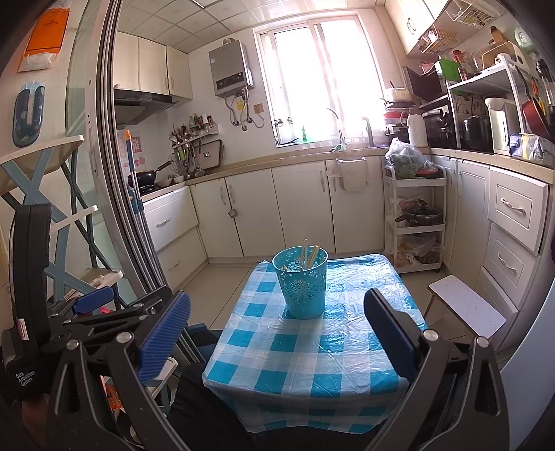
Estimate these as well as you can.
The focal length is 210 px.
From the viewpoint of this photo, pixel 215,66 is 148 cm away.
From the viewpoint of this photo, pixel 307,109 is 170 cm away.
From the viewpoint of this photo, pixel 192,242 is 166 cm away.
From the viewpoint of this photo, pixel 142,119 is 149 cm away.
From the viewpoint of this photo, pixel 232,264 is 180 cm away.
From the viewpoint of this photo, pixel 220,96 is 166 cm away.
